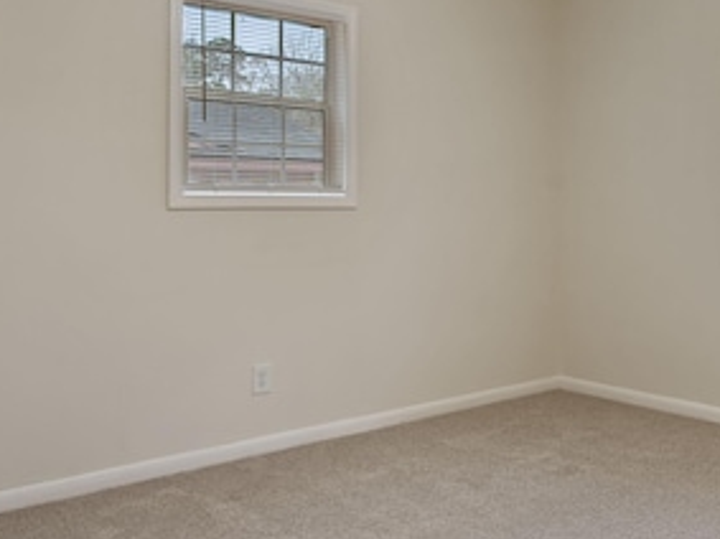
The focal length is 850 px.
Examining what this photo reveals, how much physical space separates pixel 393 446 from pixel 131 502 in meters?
1.15

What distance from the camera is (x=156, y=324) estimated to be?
3.88 m

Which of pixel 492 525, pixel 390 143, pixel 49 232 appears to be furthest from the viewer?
pixel 390 143

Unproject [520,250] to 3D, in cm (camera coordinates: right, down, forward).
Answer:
(97, -11, 502)

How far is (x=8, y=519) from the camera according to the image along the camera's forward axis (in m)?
3.46

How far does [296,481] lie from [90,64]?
74.4 inches

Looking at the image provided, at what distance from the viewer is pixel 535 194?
5074 mm

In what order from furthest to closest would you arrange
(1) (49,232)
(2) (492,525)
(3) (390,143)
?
1. (3) (390,143)
2. (1) (49,232)
3. (2) (492,525)

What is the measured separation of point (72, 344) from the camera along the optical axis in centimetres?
370

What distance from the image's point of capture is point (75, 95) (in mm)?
3638

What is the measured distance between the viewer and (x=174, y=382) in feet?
12.9

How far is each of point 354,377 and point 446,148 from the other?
133 cm

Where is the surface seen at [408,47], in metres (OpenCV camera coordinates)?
(0.27, -1.20, 4.53)

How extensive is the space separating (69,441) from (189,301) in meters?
0.70

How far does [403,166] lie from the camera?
454 centimetres

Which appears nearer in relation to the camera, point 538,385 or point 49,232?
point 49,232

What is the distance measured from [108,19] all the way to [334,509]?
85.4 inches

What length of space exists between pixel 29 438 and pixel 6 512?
265 mm

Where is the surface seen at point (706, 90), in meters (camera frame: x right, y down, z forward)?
(1.80, -0.93, 4.13)

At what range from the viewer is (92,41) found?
3.66 meters

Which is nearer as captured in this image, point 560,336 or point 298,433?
point 298,433

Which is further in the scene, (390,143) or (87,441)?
(390,143)

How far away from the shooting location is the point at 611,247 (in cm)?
478
